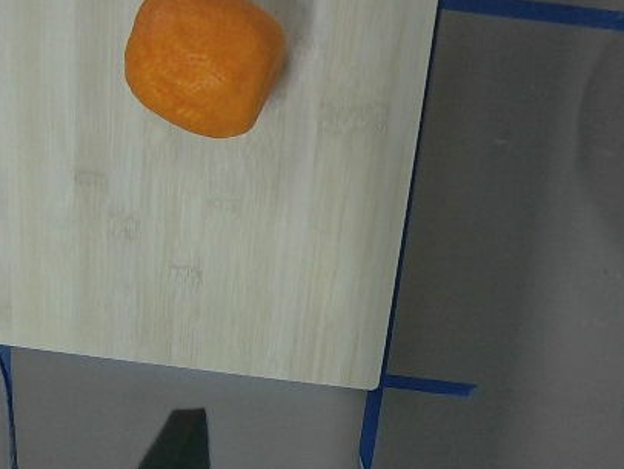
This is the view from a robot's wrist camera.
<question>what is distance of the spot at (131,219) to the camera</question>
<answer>Around 42 cm.</answer>
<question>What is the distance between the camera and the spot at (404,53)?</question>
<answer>Around 38 cm.</answer>
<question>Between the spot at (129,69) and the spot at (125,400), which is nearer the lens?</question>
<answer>The spot at (129,69).</answer>
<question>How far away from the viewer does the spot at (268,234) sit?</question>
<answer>Around 42 cm.</answer>
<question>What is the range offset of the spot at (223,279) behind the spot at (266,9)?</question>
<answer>Around 6 cm.</answer>
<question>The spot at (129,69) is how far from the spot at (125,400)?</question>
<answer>Around 24 cm.</answer>
